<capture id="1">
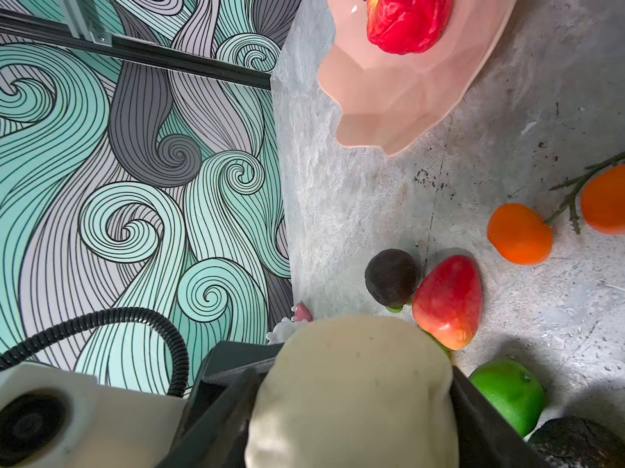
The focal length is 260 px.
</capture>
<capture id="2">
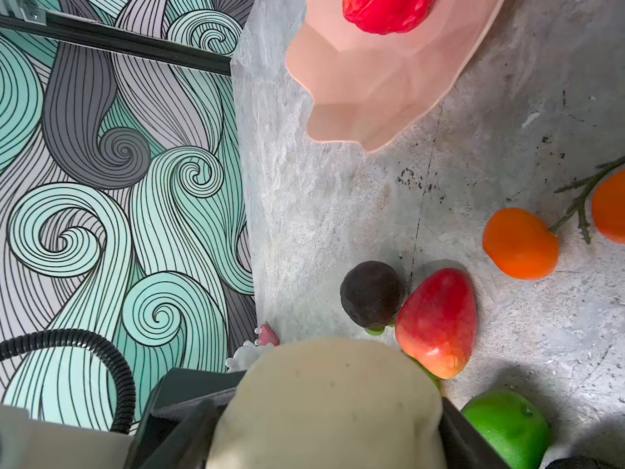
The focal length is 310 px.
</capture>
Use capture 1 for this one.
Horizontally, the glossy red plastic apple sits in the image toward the right.
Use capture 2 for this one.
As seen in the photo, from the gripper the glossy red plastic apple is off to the right.
